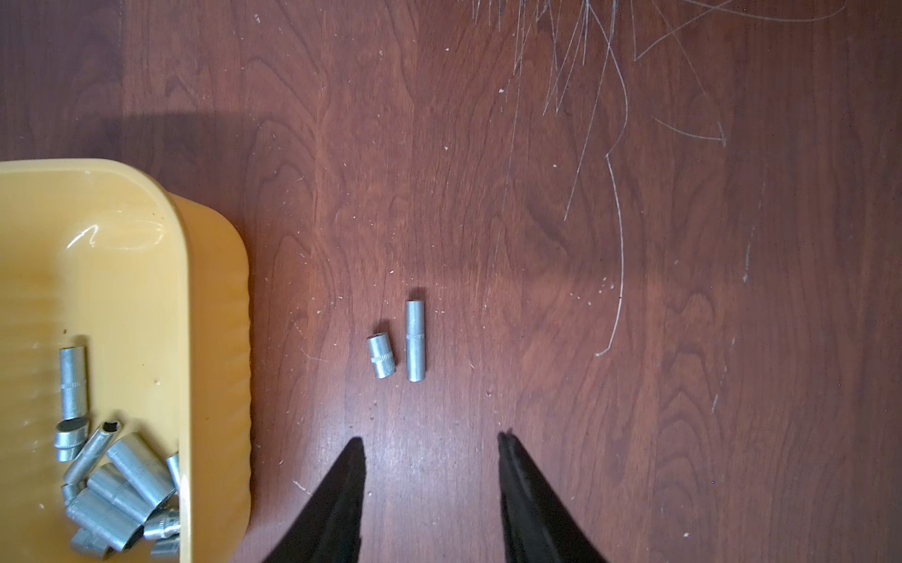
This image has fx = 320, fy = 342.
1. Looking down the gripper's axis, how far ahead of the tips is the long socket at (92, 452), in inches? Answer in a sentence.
I'd say 3.0 inches.
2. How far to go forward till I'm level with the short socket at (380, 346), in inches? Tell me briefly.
3.6 inches in the pointing direction.
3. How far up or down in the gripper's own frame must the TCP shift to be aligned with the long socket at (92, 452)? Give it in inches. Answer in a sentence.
Shift 4.1 inches down.
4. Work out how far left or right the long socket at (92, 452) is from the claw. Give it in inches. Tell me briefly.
For the long socket at (92, 452): 9.1 inches left.
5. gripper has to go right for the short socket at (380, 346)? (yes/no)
No.
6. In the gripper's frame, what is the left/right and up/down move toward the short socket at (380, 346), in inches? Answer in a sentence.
Move 1.4 inches left and 1.3 inches down.
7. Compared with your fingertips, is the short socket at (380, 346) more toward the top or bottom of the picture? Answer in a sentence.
The short socket at (380, 346) is closer to the top edge than the fingertips.
